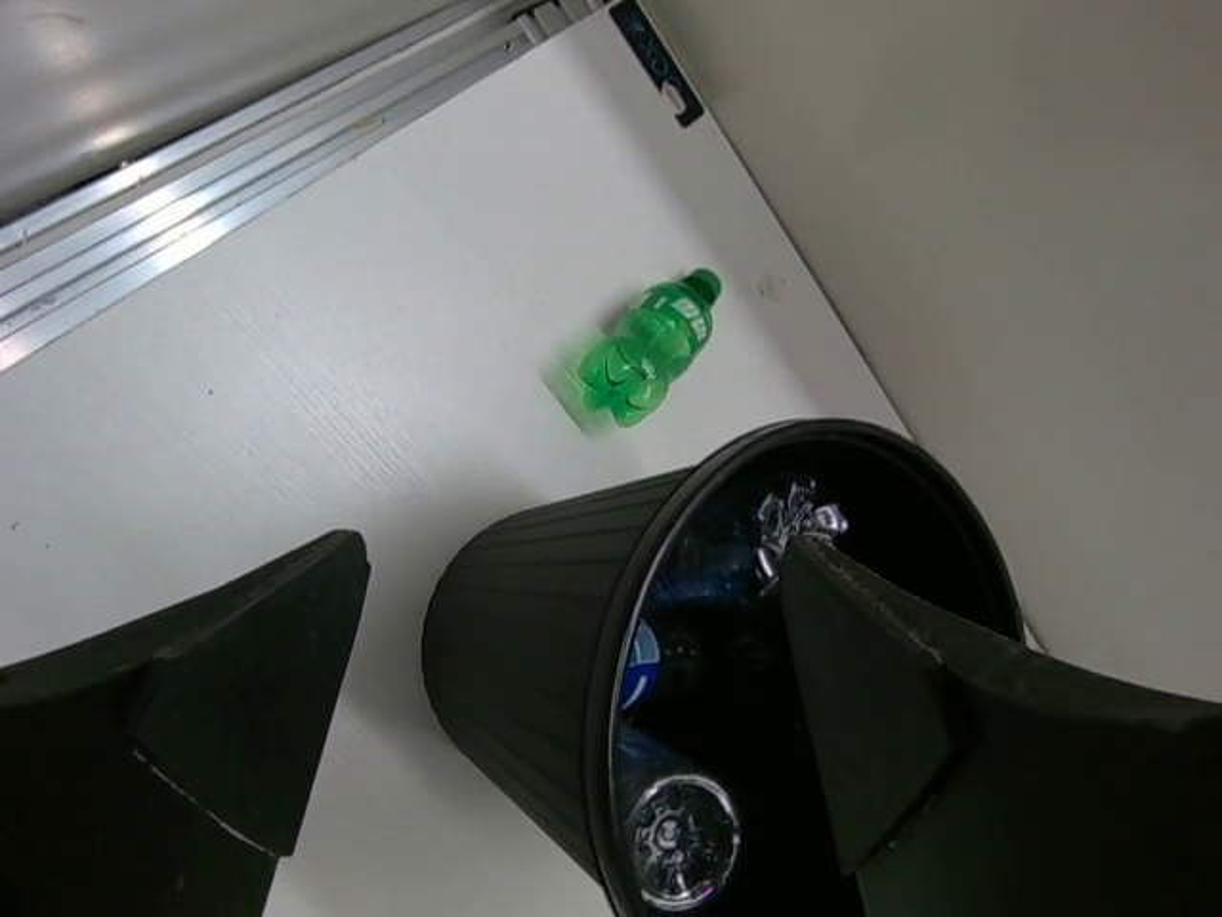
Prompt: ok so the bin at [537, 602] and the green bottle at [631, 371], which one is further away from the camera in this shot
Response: the green bottle

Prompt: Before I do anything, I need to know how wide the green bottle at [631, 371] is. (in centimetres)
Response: 5.4 cm

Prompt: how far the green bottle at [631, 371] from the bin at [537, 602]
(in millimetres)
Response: 226 mm

